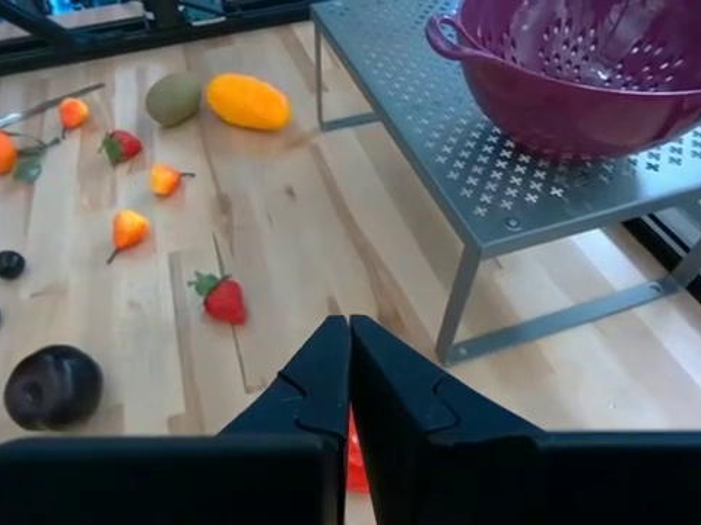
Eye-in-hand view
Q: Does the small red strawberry at (218, 289) surpass 2 inches in width? True or false?
A: False
Q: Tell me the actual length of the small red strawberry at (218, 289). (Unit: inches)
A: 2 inches
